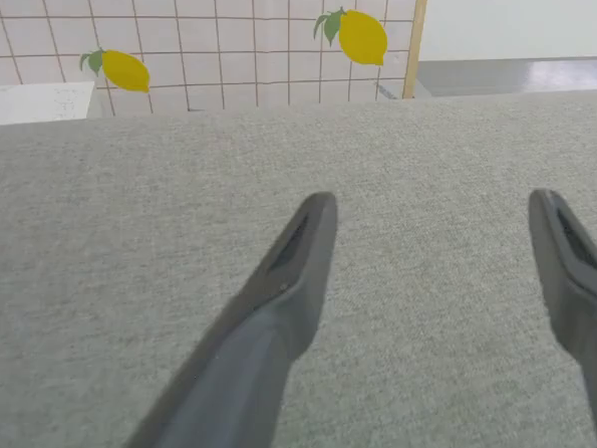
Query: What is the depth value of the point at x=116, y=34?
Result: 67.5 cm
Query: I'd like the distance from the camera to the point at x=452, y=217.
Result: 18.4 cm
Query: What's the depth to the point at x=57, y=252?
Result: 17.3 cm
Query: At what distance from the camera does the point at x=182, y=292 appear?
Result: 15.8 cm
